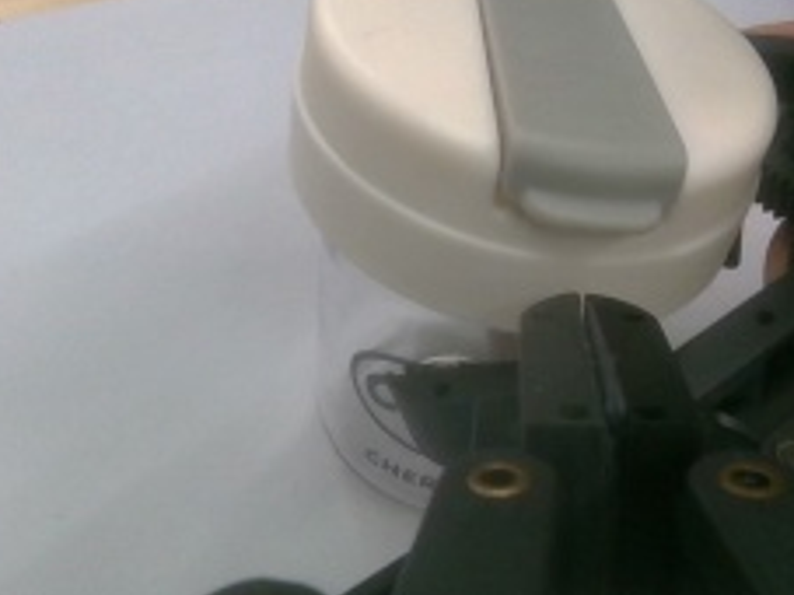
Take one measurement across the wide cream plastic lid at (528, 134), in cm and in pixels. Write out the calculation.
Physical span ≈ 7.3 cm
Opposite edges: (298, 77), (753, 191)
Apparent span = √((753 - 298)² + (191 - 77)²) = 469 px
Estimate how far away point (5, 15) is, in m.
0.335
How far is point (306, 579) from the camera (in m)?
0.174
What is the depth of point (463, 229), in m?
0.108
